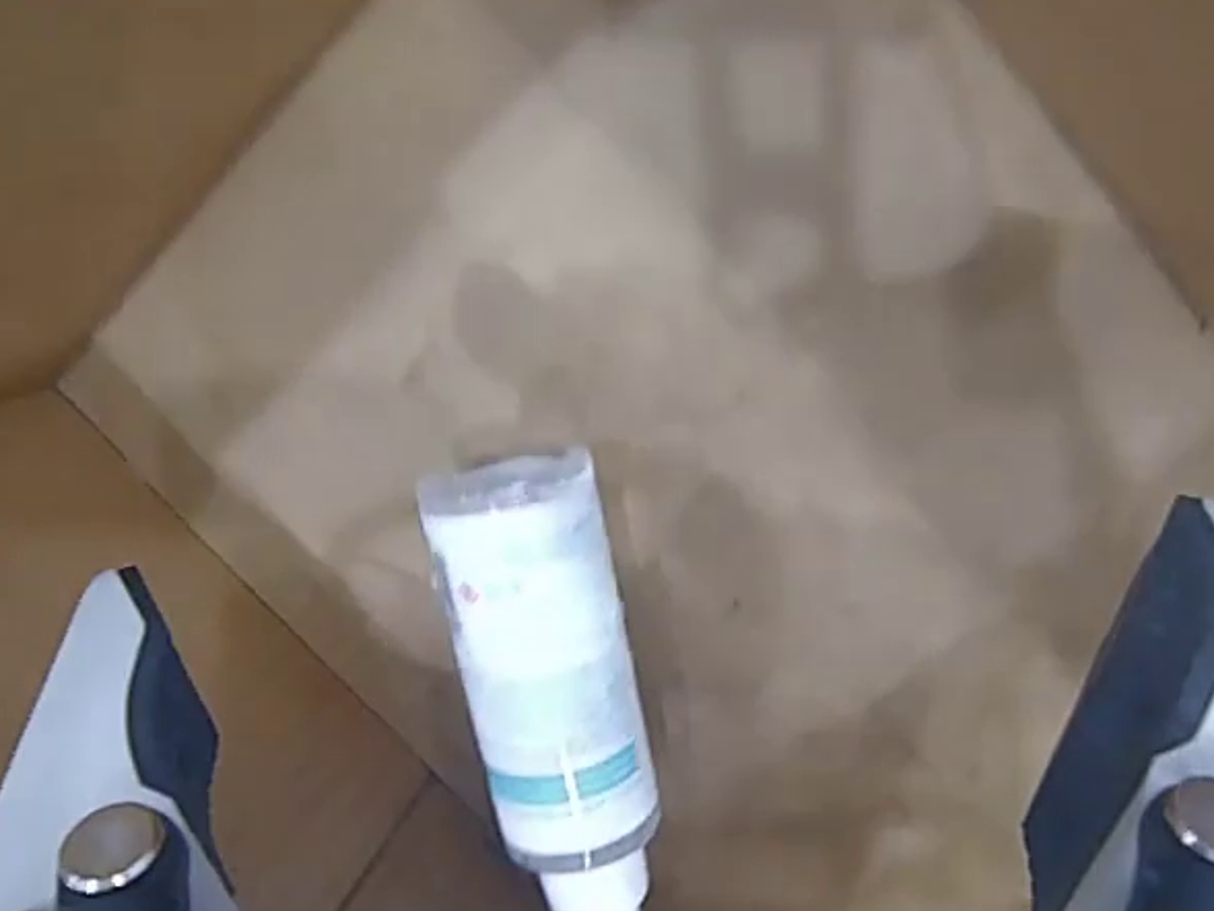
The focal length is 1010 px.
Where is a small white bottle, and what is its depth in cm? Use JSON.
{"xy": [534, 660], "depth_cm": 21.4}
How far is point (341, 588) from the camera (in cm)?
26.0
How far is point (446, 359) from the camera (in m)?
0.242
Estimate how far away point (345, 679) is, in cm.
26.6
